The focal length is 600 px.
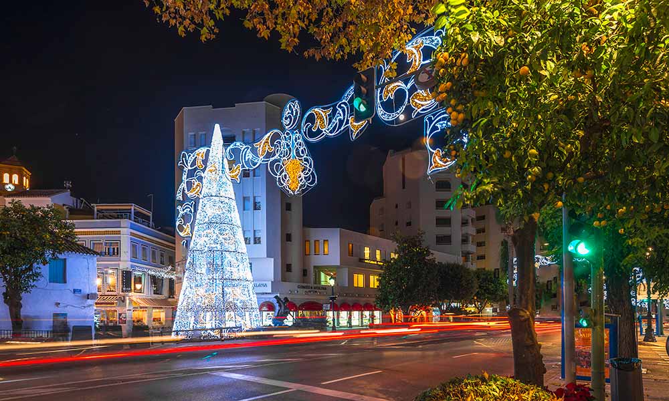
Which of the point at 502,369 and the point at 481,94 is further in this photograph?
the point at 502,369

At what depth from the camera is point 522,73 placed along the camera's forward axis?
5.59 metres

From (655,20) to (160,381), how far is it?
48.7 feet

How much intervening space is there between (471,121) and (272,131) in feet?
77.6

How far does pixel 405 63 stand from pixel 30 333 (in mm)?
29783

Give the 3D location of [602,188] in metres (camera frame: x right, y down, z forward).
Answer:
(3.02, -0.14, 6.72)

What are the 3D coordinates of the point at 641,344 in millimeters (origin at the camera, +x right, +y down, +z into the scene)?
(17465, 8209, 33906)

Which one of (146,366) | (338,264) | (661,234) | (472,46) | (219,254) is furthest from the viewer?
(338,264)

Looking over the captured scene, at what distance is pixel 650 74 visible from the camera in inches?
211

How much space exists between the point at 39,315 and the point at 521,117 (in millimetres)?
38642

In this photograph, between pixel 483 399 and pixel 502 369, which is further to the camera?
pixel 502 369

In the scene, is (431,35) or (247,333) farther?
(247,333)

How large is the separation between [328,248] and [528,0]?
5757 centimetres

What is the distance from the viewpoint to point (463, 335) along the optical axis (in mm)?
42906

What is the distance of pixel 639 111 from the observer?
204 inches

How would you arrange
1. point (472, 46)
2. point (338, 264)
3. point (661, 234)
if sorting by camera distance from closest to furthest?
point (472, 46)
point (661, 234)
point (338, 264)

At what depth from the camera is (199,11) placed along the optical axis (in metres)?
8.07

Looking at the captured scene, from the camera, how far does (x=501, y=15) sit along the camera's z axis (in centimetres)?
604

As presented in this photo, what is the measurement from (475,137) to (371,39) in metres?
3.01

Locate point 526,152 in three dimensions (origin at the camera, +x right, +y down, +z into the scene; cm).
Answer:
(201, -50, 624)

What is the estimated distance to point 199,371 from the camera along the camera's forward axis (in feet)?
60.6

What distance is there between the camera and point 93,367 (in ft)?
64.9

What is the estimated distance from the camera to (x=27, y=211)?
34000mm
